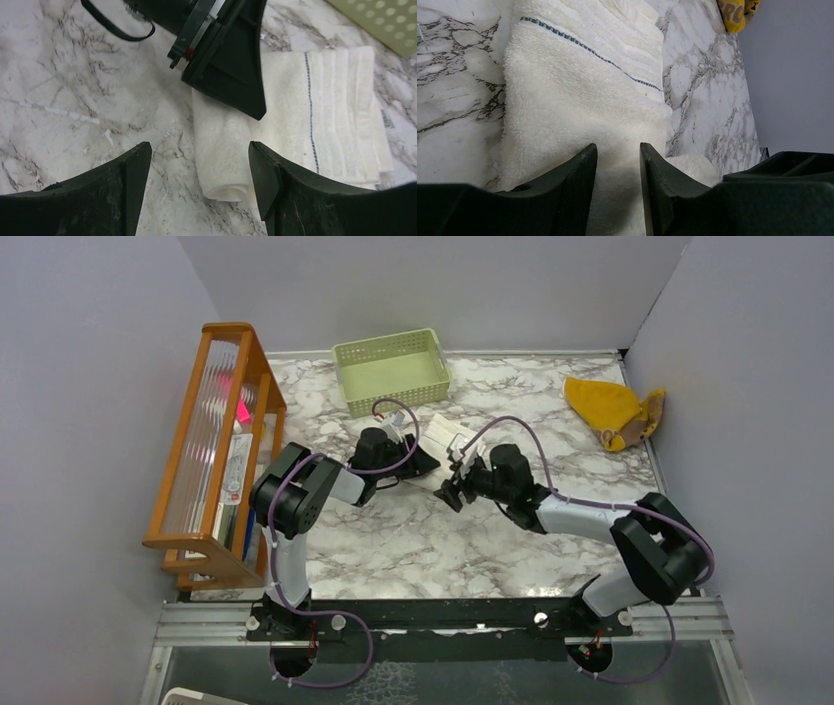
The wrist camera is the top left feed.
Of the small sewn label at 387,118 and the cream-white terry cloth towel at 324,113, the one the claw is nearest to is the cream-white terry cloth towel.
